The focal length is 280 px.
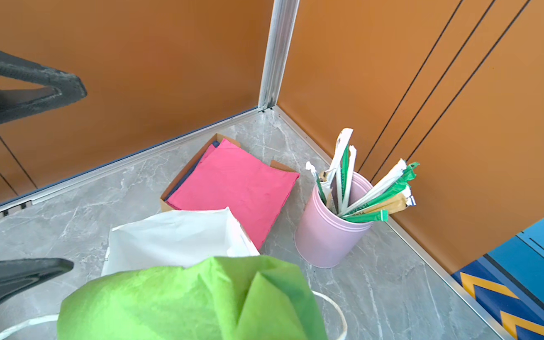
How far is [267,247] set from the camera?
54.9 cm

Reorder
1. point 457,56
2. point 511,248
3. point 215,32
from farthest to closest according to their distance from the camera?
point 215,32 > point 511,248 > point 457,56

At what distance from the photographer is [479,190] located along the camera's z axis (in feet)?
1.689

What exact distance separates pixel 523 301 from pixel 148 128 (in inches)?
32.18

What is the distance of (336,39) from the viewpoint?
0.627 m

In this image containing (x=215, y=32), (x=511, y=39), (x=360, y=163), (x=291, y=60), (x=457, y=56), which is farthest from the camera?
(x=291, y=60)

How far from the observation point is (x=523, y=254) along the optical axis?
19.59 inches

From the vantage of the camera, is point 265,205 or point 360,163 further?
point 360,163

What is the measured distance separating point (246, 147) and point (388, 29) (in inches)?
14.90

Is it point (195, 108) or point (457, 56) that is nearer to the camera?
point (457, 56)

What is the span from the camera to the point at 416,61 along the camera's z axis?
1.693 feet

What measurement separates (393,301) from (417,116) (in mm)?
327

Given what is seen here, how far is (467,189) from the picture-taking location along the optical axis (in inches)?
20.87

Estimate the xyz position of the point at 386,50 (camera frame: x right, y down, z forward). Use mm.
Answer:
(214, -213, 552)

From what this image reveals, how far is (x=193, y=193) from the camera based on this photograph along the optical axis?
54.5 cm

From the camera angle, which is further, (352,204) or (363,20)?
(363,20)

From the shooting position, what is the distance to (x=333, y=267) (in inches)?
21.71

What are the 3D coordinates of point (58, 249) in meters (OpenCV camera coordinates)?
(-0.382, 0.134, 0.471)

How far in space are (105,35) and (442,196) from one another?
686 millimetres

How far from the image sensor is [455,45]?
0.464 m

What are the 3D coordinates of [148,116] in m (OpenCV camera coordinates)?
(-0.292, -0.118, 0.639)

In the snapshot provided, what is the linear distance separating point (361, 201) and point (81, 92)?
15.66 inches

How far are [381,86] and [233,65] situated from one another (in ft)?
1.161
